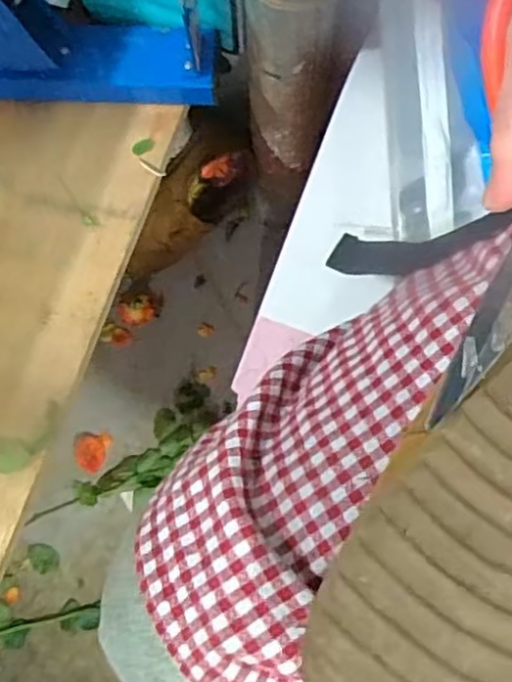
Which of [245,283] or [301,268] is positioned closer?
[301,268]

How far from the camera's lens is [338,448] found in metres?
0.318

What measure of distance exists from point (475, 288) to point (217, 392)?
1.837 ft

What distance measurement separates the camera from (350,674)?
0.766ft

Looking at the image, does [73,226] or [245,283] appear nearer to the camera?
[73,226]

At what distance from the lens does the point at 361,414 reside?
12.64 inches

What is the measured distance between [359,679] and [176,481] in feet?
0.470

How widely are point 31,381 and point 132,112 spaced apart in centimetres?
24.7

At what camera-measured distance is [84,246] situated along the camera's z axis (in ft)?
1.799

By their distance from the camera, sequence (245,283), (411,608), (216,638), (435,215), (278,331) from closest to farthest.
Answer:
(411,608)
(216,638)
(435,215)
(278,331)
(245,283)

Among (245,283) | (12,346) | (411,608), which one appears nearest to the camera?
(411,608)

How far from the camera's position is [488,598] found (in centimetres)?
22.2

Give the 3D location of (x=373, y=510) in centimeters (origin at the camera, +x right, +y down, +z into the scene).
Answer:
(4.2, 5.9, 24.1)

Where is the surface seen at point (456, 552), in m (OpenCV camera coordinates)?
(0.067, 0.070, 0.228)

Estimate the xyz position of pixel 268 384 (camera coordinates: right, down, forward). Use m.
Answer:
(0.007, 0.023, 0.363)

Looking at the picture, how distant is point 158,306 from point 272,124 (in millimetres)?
309

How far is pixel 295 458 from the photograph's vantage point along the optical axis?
32.8 cm

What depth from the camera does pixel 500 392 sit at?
0.787 ft

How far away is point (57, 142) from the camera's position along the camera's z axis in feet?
1.875

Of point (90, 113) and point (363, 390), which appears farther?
point (90, 113)

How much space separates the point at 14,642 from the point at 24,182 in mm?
524

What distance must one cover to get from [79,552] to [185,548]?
1.738 feet

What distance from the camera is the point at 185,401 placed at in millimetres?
836
